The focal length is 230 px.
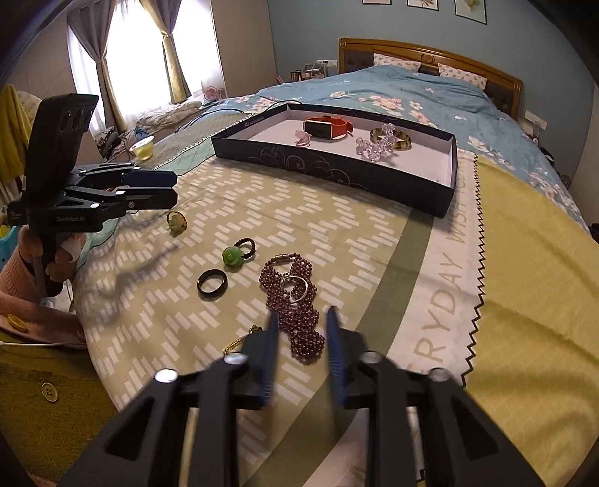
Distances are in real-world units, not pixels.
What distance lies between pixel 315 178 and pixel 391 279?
13.6 cm

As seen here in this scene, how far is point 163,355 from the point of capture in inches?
4.65

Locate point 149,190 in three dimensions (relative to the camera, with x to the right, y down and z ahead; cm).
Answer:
(-12.2, -5.6, 15.1)

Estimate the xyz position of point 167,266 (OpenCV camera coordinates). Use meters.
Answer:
(-0.110, 0.006, 0.167)

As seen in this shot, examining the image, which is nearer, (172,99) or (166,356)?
(166,356)

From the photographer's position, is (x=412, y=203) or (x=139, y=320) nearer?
(x=139, y=320)

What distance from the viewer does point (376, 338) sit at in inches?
4.73

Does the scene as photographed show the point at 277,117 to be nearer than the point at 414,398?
No

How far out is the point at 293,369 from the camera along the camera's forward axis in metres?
0.112

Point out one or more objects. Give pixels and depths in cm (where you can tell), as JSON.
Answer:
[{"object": "yellow cup", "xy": [143, 146], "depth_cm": 33.6}, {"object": "green-stone bead ring", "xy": [237, 255]}, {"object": "black ring", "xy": [212, 283]}, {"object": "purple bead bracelet", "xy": [295, 299]}]

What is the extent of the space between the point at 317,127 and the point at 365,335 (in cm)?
28.1

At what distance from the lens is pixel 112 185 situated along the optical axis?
16.6 cm

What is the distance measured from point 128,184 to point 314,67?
109.62 inches

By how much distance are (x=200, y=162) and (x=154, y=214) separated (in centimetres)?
11.8

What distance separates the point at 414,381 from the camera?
0.217 feet

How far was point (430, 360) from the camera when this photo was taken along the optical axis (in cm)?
10.5

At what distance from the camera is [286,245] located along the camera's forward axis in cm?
17.2

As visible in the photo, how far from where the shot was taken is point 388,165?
239 mm
